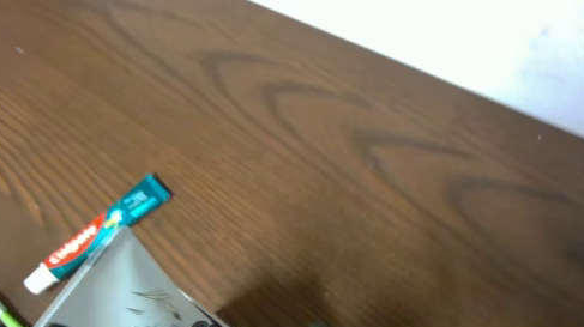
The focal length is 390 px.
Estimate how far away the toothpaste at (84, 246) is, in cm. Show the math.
Real size ≈ 14.6 cm
Endpoints: (32, 290), (161, 184)
Size in the image = √((161 − 32)² + (290 − 184)²) = 167 px
Distance from the camera = focal length × real size ÷ size in the image = 390 × 14.6 ÷ 167 = 34.1 cm
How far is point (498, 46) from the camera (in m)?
0.316
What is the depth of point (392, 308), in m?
0.302
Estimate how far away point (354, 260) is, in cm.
32.2
